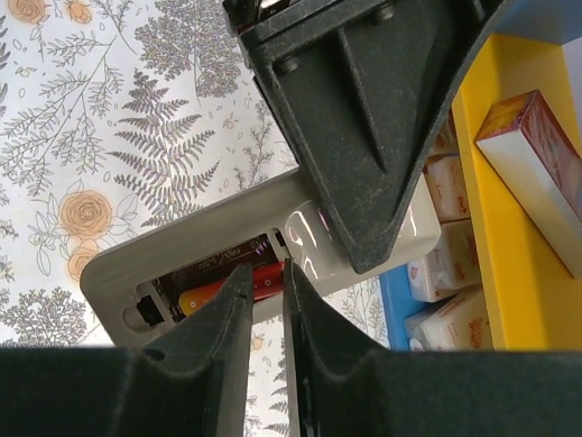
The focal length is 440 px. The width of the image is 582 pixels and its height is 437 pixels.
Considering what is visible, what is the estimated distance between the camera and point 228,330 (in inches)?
3.46

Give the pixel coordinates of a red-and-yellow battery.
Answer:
(206, 292)

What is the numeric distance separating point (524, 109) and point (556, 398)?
1.298ft

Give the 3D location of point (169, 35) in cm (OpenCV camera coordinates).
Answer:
(-11.4, -17.2, 40.6)

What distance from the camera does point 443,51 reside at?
0.131 meters

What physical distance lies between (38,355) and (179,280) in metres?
0.131

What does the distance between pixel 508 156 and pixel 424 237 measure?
27.0cm

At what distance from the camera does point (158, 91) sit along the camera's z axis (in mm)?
394

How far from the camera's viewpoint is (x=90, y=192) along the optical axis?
352mm

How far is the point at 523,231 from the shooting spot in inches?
16.52

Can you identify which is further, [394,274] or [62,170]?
[394,274]

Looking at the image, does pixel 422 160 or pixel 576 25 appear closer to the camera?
pixel 422 160

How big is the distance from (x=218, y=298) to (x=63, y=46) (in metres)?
0.340

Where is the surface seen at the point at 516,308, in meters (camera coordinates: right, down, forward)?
(0.201, 0.080, 0.399)

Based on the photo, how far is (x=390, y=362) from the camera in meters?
0.034

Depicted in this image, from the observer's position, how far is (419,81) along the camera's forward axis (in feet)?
0.436

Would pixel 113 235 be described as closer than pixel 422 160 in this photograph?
No

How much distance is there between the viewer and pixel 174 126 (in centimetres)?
39.8
